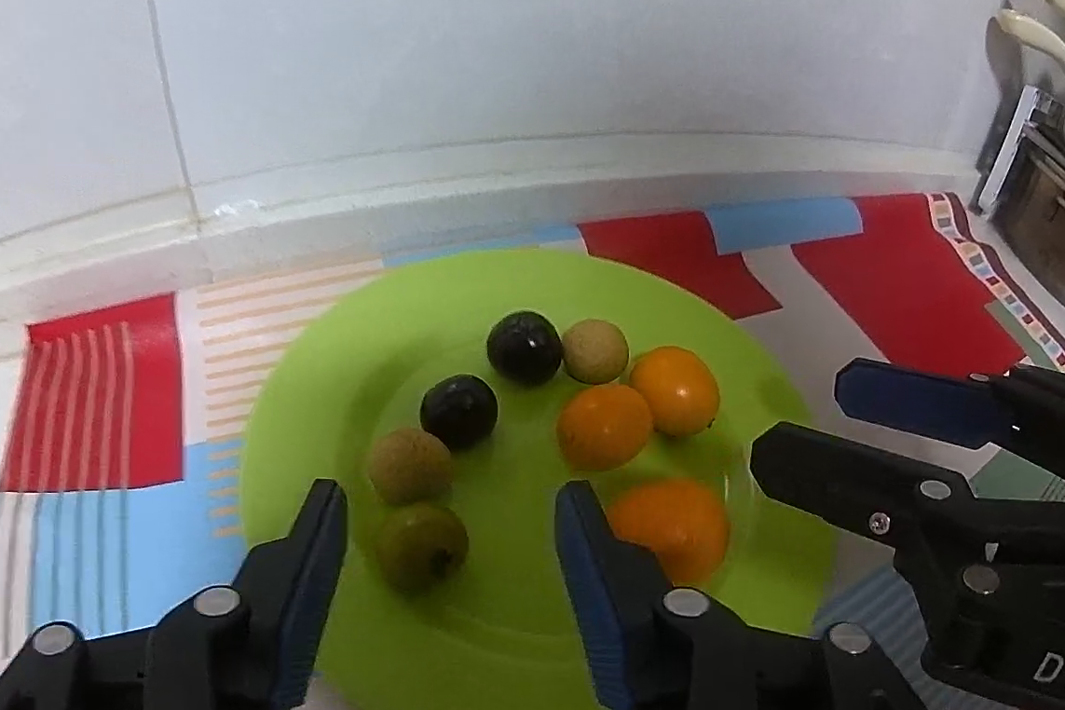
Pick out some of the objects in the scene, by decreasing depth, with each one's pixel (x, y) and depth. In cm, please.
- black round fruit: [524, 347], 22.0 cm
- brown round fruit: [595, 351], 22.0 cm
- orange fruit: [680, 391], 20.1 cm
- black round fruit: [461, 411], 19.9 cm
- orange fruit: [604, 427], 18.8 cm
- brown round fruit: [404, 466], 18.3 cm
- green round fruit: [417, 546], 16.2 cm
- orange fruit: [684, 523], 15.1 cm

